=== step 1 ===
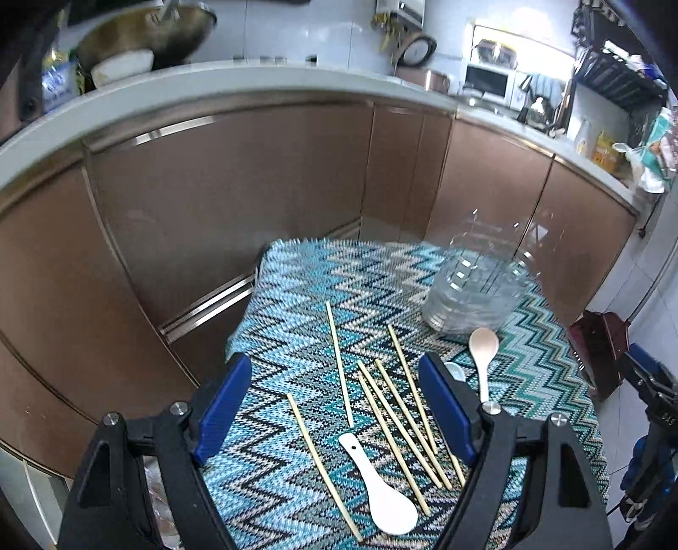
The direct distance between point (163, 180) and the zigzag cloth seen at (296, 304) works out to 26.8cm.
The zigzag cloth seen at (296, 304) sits 39.1cm from the camera.
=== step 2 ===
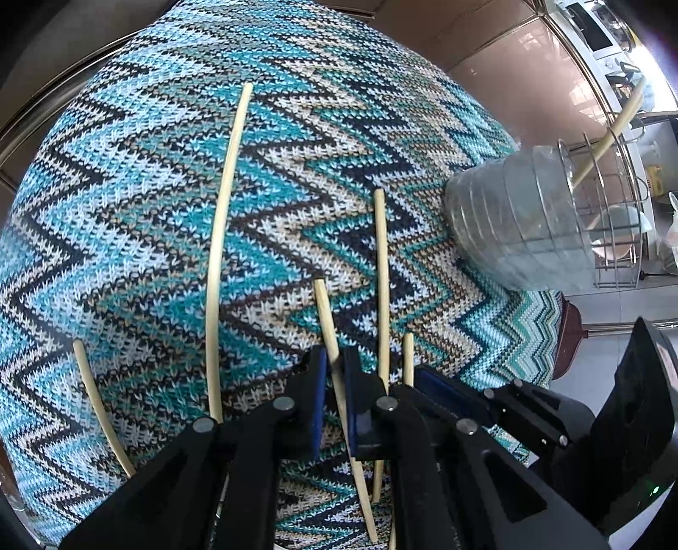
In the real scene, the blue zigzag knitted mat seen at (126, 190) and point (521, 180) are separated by 20.0cm, point to point.
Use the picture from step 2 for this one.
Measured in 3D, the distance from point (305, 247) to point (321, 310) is 3.0cm.
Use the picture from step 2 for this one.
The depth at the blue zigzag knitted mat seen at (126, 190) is 8.3cm.
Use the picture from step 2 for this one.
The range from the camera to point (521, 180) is 10.9cm.
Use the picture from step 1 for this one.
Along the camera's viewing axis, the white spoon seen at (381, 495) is 19.8cm out.
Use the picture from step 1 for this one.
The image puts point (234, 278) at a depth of 46.9cm.
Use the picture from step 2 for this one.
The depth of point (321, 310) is 12.0cm.
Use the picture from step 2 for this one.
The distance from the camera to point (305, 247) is 12.0cm.
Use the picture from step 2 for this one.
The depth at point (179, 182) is 9.5cm.
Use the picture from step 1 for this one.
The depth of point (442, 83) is 101.0cm.
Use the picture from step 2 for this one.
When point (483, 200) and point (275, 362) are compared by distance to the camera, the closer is point (275, 362).
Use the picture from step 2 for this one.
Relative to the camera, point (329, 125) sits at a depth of 13.1cm.
